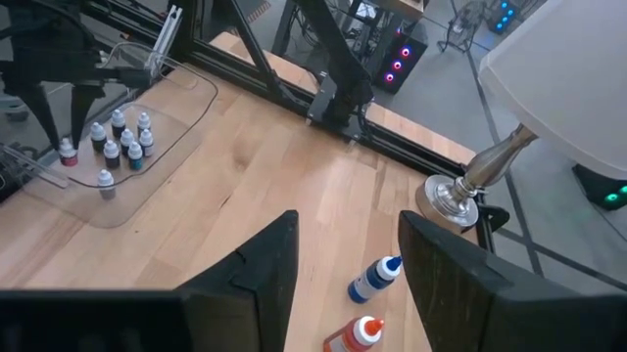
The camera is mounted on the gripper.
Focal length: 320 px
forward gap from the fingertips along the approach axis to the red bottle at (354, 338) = 166 millimetres
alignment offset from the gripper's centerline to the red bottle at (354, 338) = 34 millimetres right, then 236 millimetres down
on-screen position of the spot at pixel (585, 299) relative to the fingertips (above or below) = below
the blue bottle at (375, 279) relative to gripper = 72 millimetres right, then 220 millimetres down, then 247 millimetres forward
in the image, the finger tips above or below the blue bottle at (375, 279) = above
